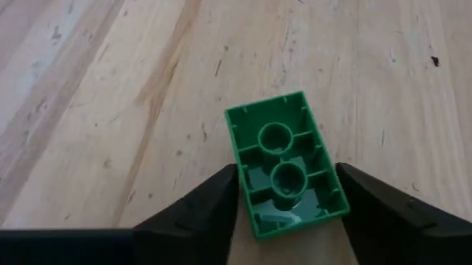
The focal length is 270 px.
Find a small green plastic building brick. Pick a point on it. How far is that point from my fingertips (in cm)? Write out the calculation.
Where the fingertips would meet: pixel (284, 174), depth ≈ 10.9 cm
Small green plastic building brick: pixel (292, 189), depth ≈ 9.5 cm
Ahead = object depth - fingertip depth = 9.5 - 10.9 = -1.4 cm
Right of the fingertips ≈ 0.2 cm
Down from the fingertips ≈ 0.3 cm
Total distance = sqrt(ahead^2 + right^2 + down^2) = sqrt((-1.4)^2 + 0.2^2 + 0.3^2) = 1.4 cm
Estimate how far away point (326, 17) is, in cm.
15.8
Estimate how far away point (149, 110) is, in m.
0.135
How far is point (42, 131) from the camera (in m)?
0.131
